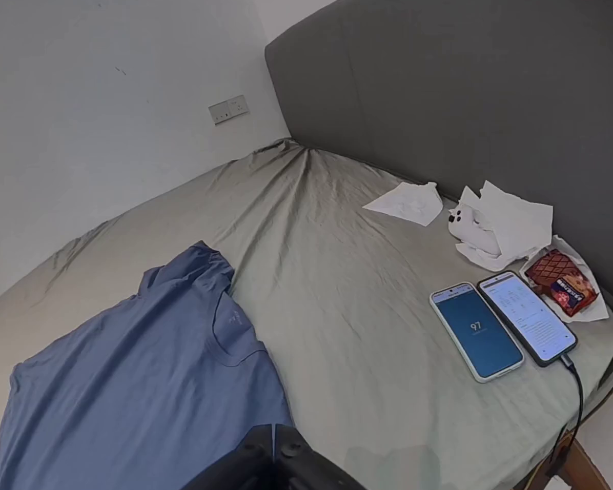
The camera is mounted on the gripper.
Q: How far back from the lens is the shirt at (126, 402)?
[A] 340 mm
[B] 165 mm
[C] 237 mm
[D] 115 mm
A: A
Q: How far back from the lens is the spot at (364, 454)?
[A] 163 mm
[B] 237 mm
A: B
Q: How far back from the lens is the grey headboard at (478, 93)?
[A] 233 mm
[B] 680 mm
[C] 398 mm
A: C
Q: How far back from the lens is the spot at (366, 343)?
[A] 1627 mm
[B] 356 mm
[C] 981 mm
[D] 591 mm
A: B
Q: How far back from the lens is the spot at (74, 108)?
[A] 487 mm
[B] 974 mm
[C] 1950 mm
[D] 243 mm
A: B
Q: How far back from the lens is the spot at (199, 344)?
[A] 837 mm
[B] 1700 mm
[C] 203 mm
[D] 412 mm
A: D
